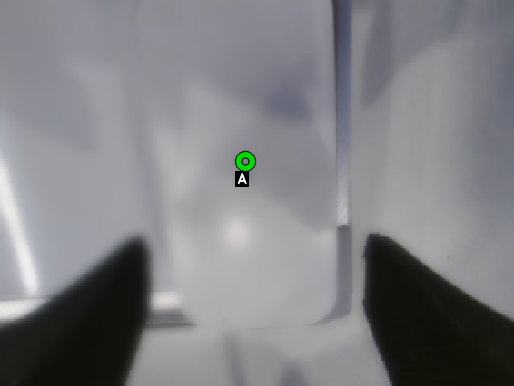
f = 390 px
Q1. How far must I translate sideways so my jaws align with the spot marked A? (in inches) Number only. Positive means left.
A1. +0.1

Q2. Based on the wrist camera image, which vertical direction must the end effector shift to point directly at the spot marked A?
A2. up

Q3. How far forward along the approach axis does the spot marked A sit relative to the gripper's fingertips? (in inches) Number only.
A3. 1.2

